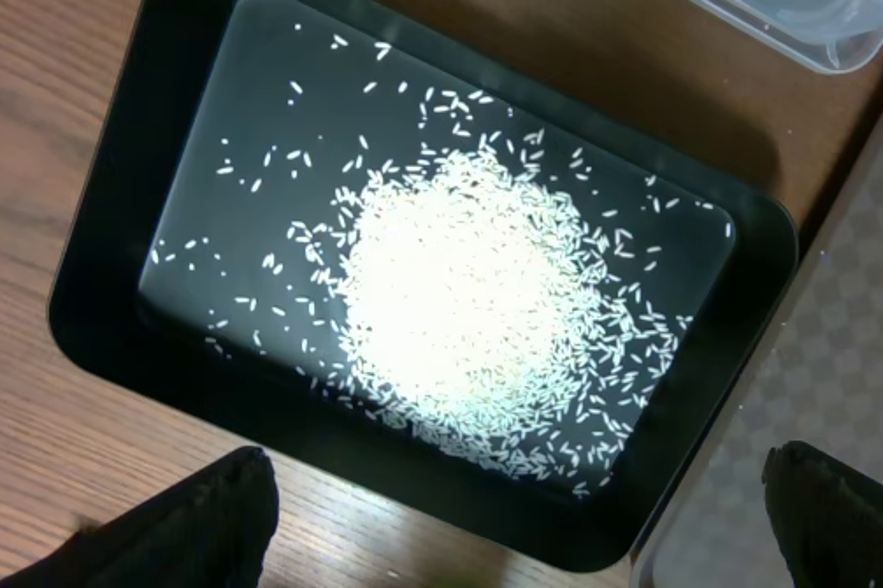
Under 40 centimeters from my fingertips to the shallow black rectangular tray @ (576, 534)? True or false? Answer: True.
